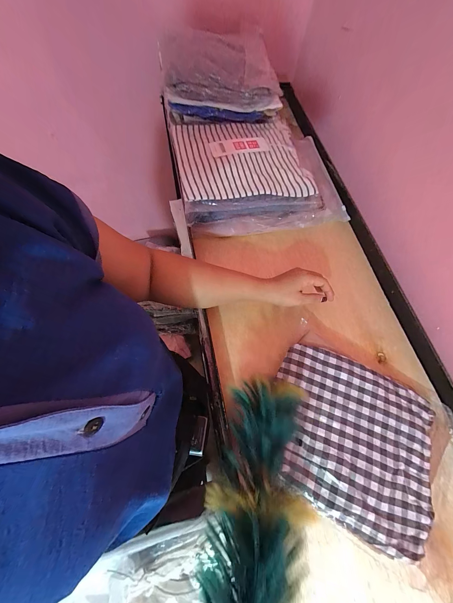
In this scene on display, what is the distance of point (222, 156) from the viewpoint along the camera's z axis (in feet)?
1.61

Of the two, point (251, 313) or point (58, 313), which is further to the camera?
point (251, 313)

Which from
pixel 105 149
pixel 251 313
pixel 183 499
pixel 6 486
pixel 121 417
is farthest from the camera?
pixel 105 149

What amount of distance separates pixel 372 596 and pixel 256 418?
29.7 cm

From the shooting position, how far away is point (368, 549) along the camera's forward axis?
1.060 feet

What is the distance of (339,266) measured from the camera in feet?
1.76

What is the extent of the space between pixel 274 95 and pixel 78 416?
694mm

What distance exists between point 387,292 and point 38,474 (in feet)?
1.96

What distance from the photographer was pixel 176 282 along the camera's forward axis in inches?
14.97

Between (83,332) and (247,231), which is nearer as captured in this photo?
(83,332)

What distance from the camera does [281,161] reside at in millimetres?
529

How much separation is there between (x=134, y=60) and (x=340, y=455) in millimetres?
1002

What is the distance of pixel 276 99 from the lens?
542 millimetres

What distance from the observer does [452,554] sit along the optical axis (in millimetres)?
337

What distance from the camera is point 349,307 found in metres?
0.50

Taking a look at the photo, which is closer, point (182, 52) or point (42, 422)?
point (42, 422)

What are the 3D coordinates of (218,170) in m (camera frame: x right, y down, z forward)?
(-0.015, -0.273, 0.492)

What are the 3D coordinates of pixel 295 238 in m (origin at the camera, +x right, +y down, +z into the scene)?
(0.163, -0.147, 0.549)

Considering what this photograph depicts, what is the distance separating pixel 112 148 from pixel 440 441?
1.21m

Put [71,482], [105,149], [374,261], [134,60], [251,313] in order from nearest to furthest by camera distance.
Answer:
[71,482] → [251,313] → [374,261] → [134,60] → [105,149]

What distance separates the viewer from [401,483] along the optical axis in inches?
13.78

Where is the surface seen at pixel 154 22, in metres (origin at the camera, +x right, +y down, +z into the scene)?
(-0.155, -0.602, 0.514)

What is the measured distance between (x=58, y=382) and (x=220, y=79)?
0.64 metres
